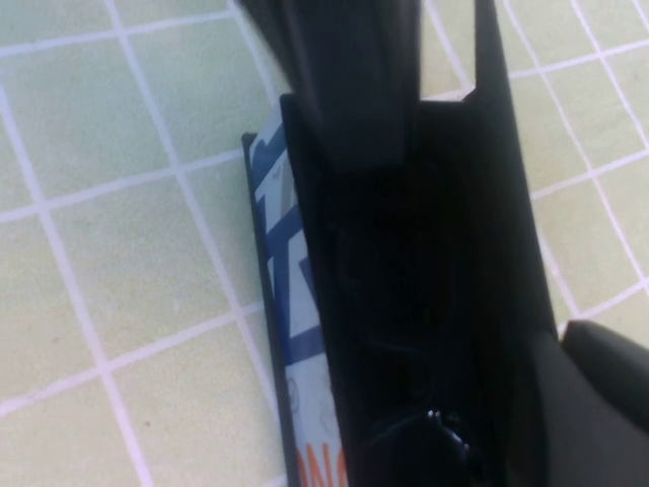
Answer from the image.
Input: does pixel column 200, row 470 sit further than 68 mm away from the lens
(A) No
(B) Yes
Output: B
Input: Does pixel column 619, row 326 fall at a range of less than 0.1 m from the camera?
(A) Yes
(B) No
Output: B
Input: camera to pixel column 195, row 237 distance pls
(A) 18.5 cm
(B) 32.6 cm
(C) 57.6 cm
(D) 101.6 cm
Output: A
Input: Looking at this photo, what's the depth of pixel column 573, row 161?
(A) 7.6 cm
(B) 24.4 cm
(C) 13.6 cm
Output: B
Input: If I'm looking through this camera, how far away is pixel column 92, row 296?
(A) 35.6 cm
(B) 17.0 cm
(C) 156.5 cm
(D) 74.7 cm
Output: B
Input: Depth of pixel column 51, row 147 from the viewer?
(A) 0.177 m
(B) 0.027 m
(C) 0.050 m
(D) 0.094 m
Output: A
